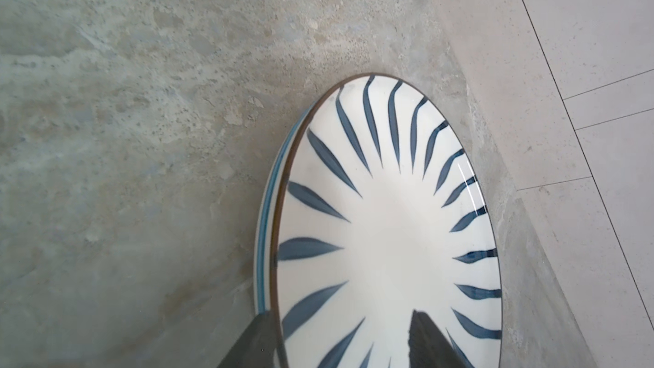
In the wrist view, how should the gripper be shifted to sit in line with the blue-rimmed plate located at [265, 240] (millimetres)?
It needs 28 mm to the left and 6 mm up.
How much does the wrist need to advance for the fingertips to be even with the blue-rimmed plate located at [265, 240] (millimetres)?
31 mm from the fingertips.
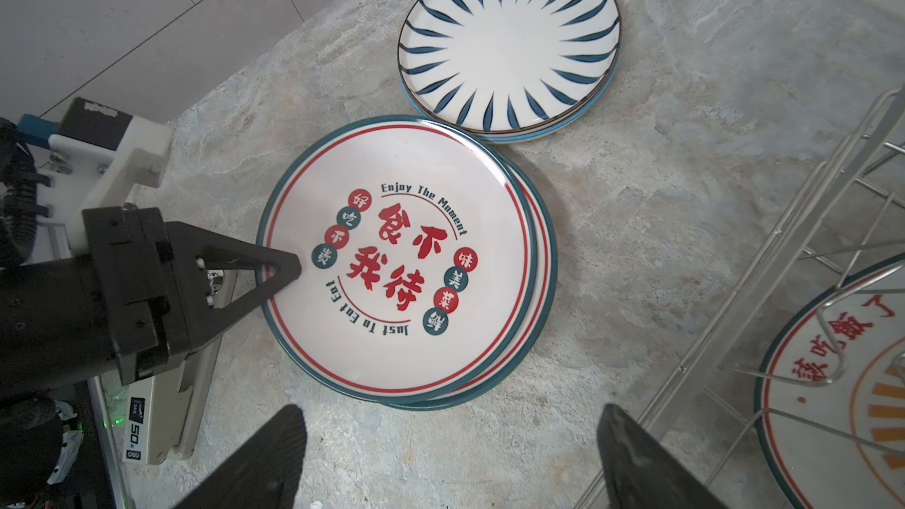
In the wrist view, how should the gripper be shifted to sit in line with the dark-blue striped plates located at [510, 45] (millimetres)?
It needs 69 mm to the right and 93 mm up.
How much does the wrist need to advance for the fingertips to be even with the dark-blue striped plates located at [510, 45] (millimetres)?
299 mm from the fingertips.
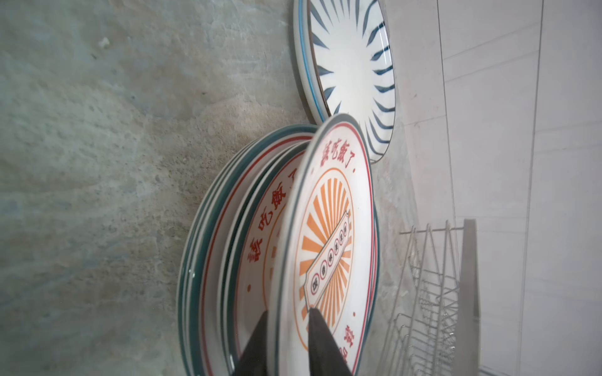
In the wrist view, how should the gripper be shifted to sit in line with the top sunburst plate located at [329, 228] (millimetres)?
It needs 27 mm to the right and 9 mm up.
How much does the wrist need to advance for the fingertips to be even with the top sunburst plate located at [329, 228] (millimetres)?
56 mm from the fingertips.
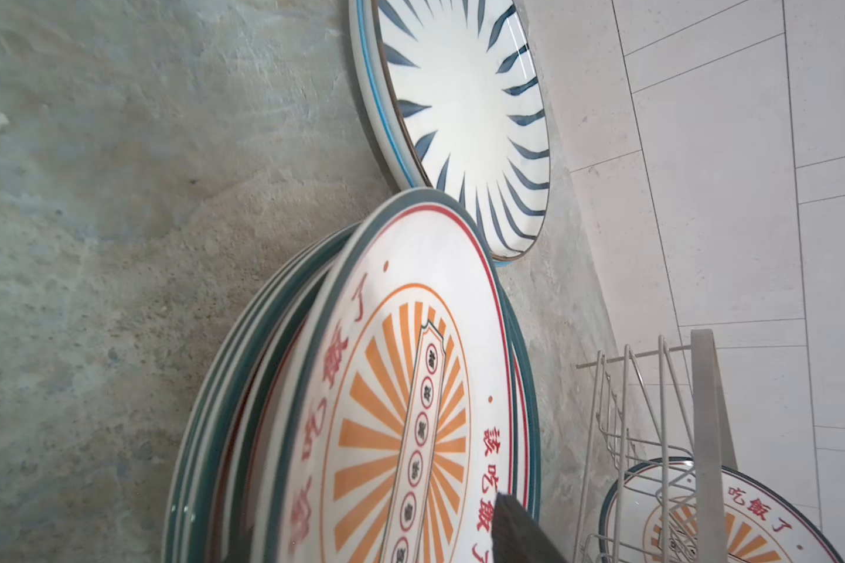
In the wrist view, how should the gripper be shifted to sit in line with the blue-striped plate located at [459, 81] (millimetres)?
It needs 44 mm to the right and 87 mm up.
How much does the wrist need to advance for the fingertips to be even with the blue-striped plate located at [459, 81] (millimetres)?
213 mm from the fingertips.
